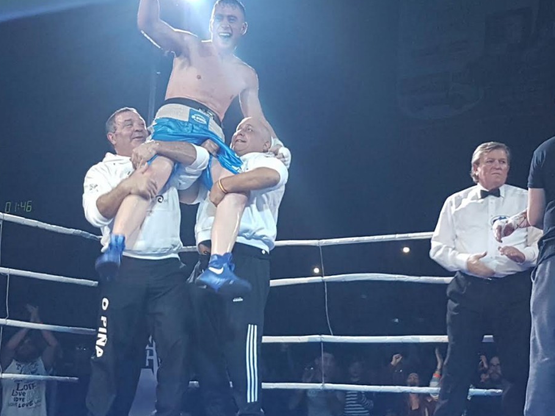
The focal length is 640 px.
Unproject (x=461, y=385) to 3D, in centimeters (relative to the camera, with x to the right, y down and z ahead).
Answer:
(61, 59, 214)

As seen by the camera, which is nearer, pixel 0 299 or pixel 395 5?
pixel 395 5

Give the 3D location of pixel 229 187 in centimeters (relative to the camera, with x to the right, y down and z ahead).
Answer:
(-17, -7, 224)

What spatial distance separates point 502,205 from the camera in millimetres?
2297

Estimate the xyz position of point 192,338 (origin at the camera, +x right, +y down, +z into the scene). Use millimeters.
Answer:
(-292, 450, 2220)

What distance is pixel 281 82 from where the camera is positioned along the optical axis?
15.8 feet

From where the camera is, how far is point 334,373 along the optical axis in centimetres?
376

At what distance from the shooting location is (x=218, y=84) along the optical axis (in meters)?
2.53

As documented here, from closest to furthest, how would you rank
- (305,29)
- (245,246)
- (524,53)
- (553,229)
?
(553,229), (245,246), (524,53), (305,29)

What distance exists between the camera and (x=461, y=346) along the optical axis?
84.9 inches

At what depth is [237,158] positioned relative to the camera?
7.86 ft

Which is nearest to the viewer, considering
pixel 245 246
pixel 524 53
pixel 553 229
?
pixel 553 229

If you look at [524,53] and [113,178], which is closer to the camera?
[113,178]

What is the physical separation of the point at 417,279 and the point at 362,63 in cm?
255

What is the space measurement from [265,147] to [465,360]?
1.06 meters

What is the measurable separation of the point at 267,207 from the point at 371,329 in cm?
306

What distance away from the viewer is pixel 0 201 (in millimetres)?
5767

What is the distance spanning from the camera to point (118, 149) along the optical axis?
2.52 m

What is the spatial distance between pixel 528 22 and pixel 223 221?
269 cm

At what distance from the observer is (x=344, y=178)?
491 cm

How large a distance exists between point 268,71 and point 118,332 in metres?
3.07

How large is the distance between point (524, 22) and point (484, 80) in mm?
413

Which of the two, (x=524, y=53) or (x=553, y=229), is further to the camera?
(x=524, y=53)
